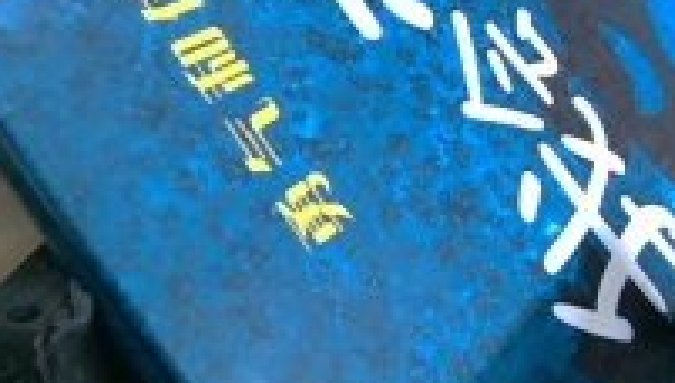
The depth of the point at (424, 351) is 3in.
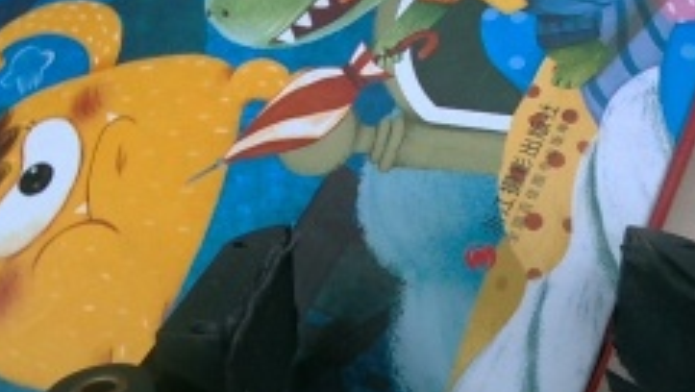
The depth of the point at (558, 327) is 3in.
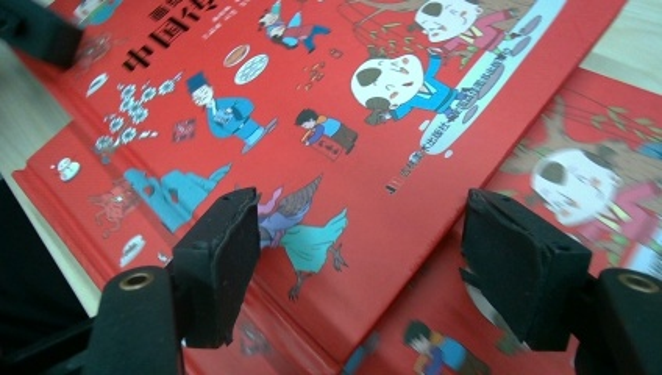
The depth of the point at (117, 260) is 5in.
